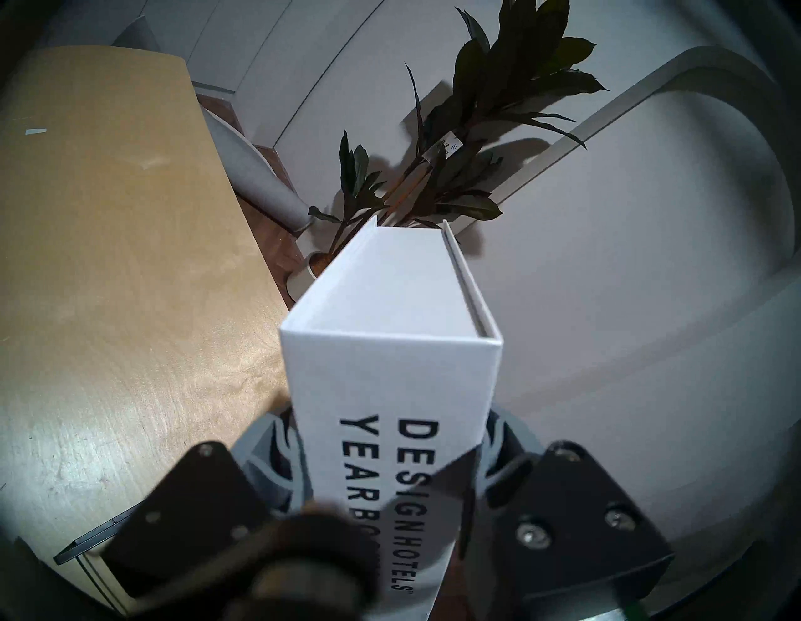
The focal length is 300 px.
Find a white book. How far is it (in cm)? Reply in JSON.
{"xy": [393, 341], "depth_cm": 6.6}
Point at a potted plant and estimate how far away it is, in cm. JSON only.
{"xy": [527, 65], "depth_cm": 71.0}
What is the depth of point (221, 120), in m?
1.731
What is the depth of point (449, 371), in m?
0.067
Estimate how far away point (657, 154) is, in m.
0.894
